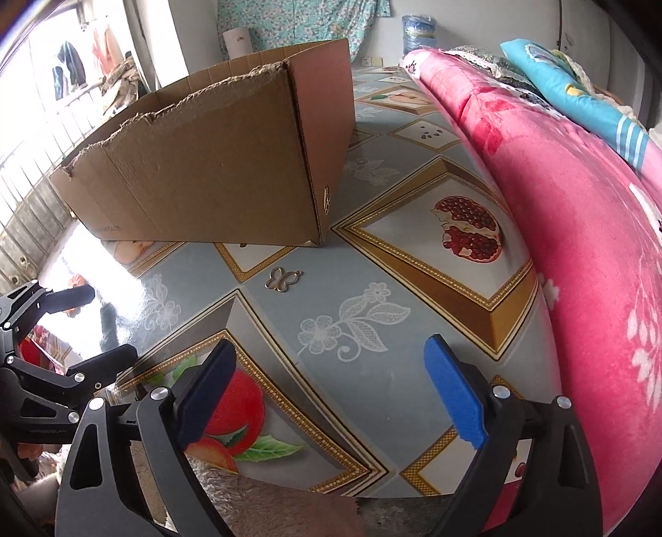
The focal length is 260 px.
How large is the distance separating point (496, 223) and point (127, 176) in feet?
0.874

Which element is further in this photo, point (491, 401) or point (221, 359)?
point (221, 359)

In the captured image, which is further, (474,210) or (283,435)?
(474,210)

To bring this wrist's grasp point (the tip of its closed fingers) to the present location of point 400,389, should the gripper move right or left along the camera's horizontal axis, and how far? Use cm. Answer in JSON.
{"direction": "right", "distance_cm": 3.3}

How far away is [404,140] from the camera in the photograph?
234mm

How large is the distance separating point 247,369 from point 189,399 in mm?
57

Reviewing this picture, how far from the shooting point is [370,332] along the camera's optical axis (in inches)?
5.04

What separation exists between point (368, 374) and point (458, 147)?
23.9 centimetres

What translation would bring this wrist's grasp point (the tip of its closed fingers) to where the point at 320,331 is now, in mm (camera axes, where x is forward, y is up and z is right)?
(4, 6, -5)

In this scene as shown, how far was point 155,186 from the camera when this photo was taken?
13.5 cm

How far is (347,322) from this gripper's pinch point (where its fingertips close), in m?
0.014

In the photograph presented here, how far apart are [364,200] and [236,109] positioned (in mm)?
120

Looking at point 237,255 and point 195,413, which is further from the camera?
point 237,255

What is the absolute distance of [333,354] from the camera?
124mm

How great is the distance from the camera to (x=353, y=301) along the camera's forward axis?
14.0cm

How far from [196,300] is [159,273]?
0.178 ft

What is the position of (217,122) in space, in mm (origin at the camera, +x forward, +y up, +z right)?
(96, 70, -52)

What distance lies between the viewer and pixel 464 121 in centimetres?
30.8

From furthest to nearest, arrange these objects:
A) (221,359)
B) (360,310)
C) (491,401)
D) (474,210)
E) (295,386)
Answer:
(474,210) → (360,310) → (295,386) → (221,359) → (491,401)

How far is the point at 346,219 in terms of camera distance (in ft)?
0.582

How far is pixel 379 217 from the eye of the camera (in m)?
0.174

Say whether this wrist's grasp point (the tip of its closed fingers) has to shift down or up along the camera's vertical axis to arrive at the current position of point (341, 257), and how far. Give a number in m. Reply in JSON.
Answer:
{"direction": "up", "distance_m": 0.046}

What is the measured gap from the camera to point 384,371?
0.115 meters

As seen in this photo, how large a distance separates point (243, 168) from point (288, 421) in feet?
0.422

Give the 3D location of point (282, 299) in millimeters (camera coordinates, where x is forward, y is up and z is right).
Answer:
(147, -16, -27)

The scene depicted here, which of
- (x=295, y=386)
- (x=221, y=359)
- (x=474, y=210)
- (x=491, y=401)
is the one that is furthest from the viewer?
(x=474, y=210)

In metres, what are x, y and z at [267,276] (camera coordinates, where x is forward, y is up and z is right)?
(0.158, -0.002, -0.039)
